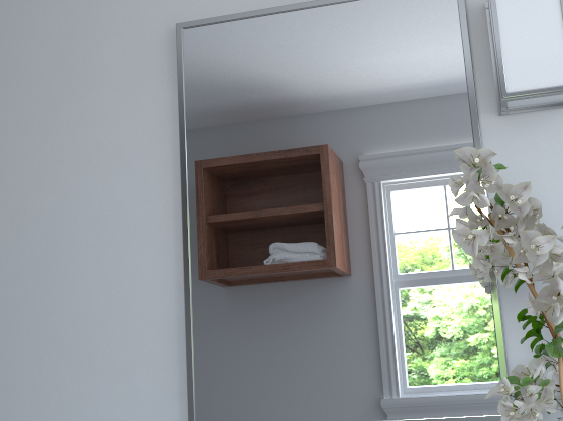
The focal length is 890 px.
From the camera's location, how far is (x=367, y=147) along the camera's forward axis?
1.99m

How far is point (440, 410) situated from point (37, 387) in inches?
37.0

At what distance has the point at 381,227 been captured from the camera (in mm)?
1953

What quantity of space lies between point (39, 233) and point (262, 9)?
2.53 feet

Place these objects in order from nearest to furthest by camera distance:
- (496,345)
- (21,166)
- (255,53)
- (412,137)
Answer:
(496,345) → (412,137) → (255,53) → (21,166)

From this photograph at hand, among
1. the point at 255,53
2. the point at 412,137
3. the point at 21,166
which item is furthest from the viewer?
the point at 21,166

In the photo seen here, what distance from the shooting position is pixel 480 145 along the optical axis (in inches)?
75.8

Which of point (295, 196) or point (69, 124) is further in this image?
point (69, 124)

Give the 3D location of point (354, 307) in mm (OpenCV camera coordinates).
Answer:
(157, 209, 1937)

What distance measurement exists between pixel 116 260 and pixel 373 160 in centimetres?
66

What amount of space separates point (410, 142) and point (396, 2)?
0.34m

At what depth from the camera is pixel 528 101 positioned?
190cm

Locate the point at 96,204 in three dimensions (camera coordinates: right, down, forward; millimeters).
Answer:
(-450, -14, 2173)

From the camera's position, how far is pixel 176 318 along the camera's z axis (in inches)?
81.4

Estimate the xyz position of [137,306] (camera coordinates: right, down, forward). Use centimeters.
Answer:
(-34, 22, 210)

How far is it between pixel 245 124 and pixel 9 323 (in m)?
0.75

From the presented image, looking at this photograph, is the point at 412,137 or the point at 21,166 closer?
the point at 412,137

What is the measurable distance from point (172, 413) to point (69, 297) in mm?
379

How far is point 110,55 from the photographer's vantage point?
2.24 meters

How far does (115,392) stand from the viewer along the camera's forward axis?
81.6 inches

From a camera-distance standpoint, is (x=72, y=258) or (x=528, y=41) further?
(x=72, y=258)

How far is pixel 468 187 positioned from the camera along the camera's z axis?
5.07ft

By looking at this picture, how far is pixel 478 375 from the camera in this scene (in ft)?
6.06
